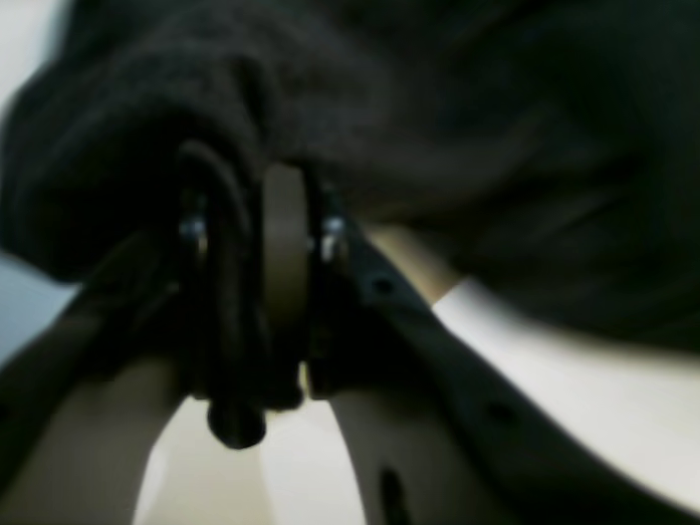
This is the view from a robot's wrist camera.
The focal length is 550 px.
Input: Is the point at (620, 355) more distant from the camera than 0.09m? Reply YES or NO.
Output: YES
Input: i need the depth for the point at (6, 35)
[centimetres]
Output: 26.7cm
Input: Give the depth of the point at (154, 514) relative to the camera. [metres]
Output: 0.179m
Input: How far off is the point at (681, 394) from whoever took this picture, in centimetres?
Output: 18.5cm
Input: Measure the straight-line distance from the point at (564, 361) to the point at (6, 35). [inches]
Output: 12.1in
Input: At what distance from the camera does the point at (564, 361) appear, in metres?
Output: 0.184m
